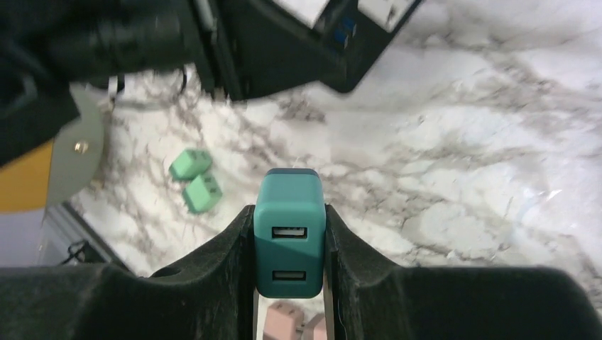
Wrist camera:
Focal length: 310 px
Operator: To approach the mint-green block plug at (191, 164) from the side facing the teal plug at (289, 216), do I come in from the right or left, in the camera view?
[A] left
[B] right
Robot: [B] right
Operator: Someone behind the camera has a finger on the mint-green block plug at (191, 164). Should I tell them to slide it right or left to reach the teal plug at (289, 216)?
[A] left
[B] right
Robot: [B] right
